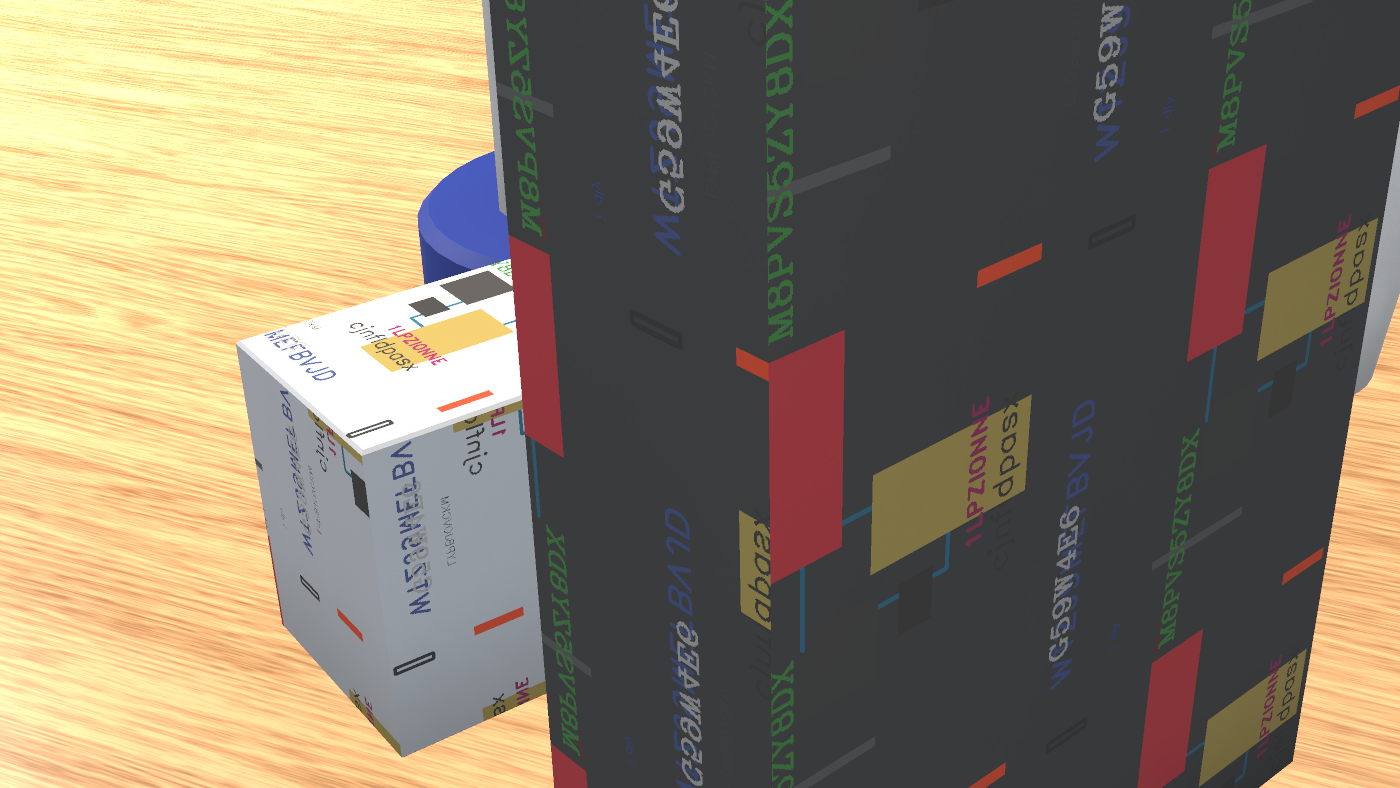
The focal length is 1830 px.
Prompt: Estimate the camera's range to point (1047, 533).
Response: 0.302 m.

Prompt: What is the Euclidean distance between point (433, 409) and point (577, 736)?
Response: 0.098 m.

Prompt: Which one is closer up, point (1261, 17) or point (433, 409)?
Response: Point (1261, 17).

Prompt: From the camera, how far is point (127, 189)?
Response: 0.722 m.

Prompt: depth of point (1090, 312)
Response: 0.287 m.

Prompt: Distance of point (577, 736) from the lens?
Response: 0.318 m.

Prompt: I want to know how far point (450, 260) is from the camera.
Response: 0.579 m.

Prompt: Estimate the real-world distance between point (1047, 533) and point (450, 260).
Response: 0.316 m.

